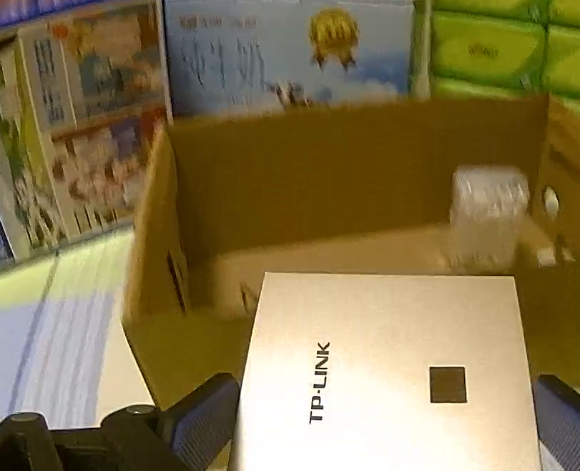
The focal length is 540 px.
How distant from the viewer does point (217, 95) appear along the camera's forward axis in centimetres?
52.8

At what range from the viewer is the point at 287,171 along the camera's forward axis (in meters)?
0.421

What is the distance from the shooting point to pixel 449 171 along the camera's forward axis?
0.442 m

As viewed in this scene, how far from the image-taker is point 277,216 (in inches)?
17.56

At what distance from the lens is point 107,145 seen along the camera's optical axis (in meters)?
0.458

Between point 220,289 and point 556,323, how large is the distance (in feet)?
0.859

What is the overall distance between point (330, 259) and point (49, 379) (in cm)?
24.7

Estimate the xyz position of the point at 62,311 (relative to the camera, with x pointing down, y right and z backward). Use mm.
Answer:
(62, -194, -419)

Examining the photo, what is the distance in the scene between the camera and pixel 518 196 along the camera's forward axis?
37.9cm

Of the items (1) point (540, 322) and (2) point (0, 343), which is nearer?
(1) point (540, 322)

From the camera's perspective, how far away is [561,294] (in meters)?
0.247

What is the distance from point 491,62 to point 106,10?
1.303 ft

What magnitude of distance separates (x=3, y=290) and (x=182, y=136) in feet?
0.753

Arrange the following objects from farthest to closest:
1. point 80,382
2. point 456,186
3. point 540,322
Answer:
point 456,186
point 80,382
point 540,322

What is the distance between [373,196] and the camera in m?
0.446

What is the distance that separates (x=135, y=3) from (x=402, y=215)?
29.6 cm

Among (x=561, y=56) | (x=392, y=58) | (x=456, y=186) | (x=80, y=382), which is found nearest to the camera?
(x=80, y=382)

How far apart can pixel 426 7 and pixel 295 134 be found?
0.792ft

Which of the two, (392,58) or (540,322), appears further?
(392,58)

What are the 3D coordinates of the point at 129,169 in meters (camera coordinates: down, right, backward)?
(-0.061, -0.151, -0.479)

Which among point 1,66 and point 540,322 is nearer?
point 540,322

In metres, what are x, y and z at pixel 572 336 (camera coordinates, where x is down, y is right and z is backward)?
(0.059, 0.161, -0.272)

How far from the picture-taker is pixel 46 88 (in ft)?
1.321
